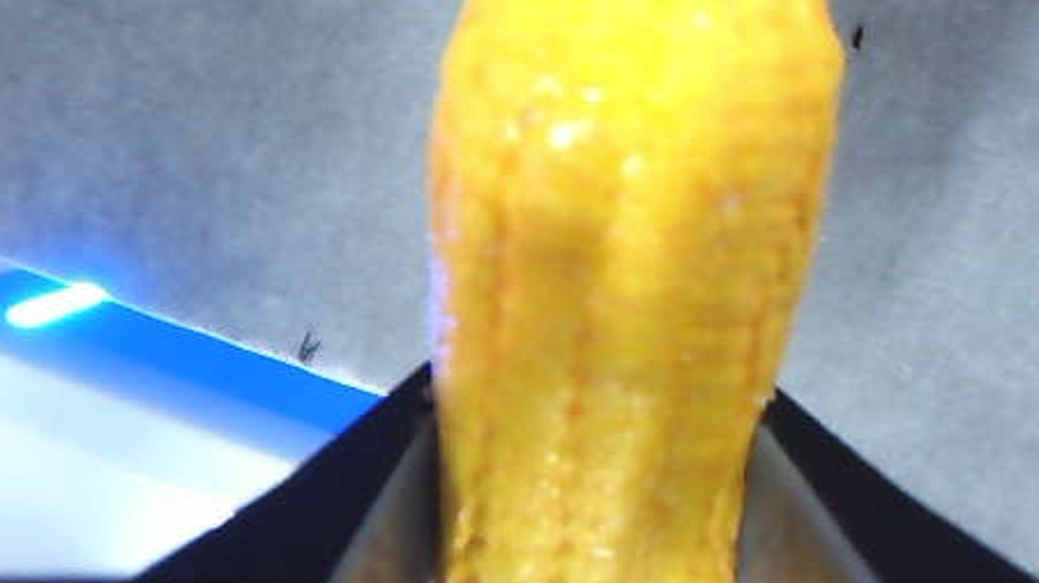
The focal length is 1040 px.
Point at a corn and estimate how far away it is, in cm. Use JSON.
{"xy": [634, 123], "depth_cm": 9.1}
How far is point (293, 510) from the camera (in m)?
0.09
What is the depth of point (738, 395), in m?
0.10
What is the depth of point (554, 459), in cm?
10.2
